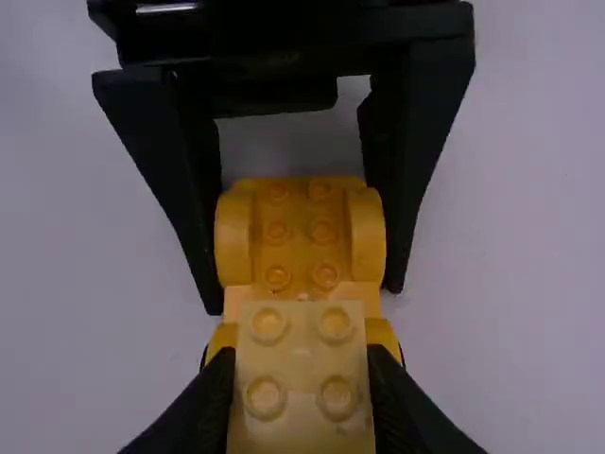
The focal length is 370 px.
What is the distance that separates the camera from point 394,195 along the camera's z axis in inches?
4.45

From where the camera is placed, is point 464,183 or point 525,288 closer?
point 525,288

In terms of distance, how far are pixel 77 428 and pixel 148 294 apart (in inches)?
1.95

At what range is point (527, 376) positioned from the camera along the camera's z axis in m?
0.126

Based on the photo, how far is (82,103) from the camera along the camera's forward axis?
7.38 inches

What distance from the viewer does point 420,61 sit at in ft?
0.307

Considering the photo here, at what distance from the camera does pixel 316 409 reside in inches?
3.24

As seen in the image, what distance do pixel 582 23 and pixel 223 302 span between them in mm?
235

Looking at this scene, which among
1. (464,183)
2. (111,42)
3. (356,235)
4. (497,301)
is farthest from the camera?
(111,42)

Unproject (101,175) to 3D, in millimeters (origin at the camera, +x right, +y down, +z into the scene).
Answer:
(-92, -26, 169)

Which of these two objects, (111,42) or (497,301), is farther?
(111,42)

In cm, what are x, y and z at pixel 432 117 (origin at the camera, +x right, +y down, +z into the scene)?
(3.5, -3.1, 10.0)

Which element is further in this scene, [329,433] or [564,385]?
[564,385]

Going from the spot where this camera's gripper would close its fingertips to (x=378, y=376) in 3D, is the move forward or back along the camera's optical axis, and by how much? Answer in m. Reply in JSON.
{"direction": "back", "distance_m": 0.018}

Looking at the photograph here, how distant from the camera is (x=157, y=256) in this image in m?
0.151

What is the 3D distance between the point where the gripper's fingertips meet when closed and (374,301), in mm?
34

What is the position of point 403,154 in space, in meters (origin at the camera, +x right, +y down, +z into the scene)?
(0.028, -0.022, 0.106)

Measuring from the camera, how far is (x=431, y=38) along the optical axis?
0.092m

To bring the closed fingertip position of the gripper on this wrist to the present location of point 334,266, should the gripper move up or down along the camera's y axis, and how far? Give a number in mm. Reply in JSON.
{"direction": "up", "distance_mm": 24}

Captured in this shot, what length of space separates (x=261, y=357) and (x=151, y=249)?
0.086 metres

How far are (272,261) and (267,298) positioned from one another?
0.040ft

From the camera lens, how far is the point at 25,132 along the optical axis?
7.12 inches

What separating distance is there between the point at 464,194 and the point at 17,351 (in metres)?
0.186

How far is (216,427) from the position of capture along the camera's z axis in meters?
0.068

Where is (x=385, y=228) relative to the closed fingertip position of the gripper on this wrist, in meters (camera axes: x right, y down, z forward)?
(0.026, -0.036, 0.026)

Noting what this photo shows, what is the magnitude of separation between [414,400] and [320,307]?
0.110 feet

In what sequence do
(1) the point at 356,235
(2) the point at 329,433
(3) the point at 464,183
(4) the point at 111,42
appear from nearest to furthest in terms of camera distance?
(2) the point at 329,433 → (1) the point at 356,235 → (3) the point at 464,183 → (4) the point at 111,42
